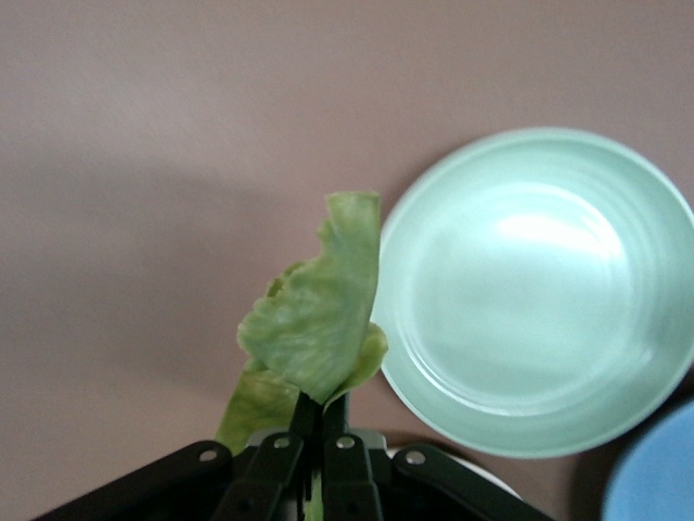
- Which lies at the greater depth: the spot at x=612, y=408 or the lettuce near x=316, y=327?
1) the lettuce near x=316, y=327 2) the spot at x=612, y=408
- 2
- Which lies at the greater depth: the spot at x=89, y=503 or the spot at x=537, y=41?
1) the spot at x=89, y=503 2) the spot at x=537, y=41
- 2
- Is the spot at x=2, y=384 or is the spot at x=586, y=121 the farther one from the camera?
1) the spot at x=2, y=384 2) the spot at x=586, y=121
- 1
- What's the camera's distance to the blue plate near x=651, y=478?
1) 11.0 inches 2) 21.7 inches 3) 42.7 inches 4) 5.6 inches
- 1
